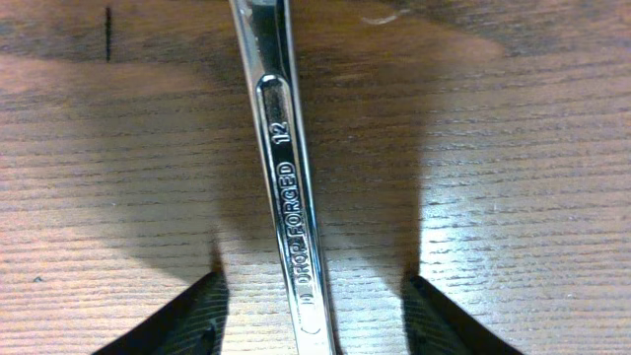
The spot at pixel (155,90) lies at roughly 7 cm from the camera.
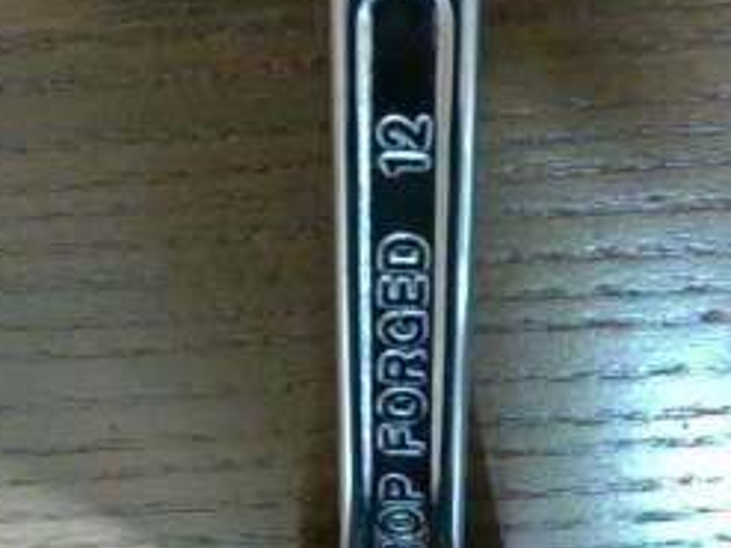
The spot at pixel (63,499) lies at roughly 9 cm from the camera.
